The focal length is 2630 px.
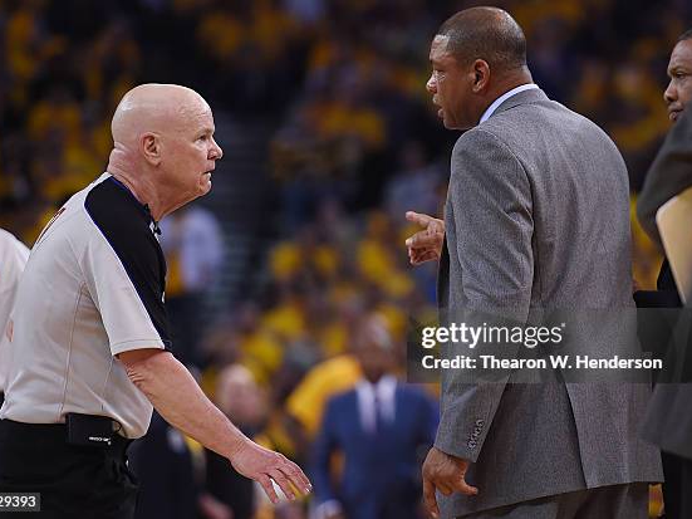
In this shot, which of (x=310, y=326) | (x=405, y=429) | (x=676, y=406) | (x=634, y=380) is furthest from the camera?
(x=310, y=326)

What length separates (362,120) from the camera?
2892cm

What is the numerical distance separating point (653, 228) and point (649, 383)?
4.91ft

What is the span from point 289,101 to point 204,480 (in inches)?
562

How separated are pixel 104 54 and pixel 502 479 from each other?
21.5 metres

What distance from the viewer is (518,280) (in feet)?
24.0

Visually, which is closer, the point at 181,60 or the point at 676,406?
the point at 676,406

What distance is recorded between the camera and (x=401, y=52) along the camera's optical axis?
100 feet

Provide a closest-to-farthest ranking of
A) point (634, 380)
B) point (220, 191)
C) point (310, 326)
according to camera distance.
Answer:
point (634, 380) < point (310, 326) < point (220, 191)

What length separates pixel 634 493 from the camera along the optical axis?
778 cm

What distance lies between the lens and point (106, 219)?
7.92m

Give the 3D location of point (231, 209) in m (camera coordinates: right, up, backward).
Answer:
(-1.29, 0.57, -29.76)

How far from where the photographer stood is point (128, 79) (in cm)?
2863

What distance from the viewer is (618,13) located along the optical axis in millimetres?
28838

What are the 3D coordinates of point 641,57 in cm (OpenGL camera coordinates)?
(310, 213, -2767)

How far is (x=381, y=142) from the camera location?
28.6 meters

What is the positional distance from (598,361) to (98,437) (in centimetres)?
152

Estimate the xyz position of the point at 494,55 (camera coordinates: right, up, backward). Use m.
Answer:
(0.45, 0.62, -7.99)

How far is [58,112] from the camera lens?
2718 centimetres

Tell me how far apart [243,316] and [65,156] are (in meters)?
2.69

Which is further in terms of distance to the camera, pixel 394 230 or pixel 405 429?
pixel 394 230

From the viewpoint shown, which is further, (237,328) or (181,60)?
(181,60)

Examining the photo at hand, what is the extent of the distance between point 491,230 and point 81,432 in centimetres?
144
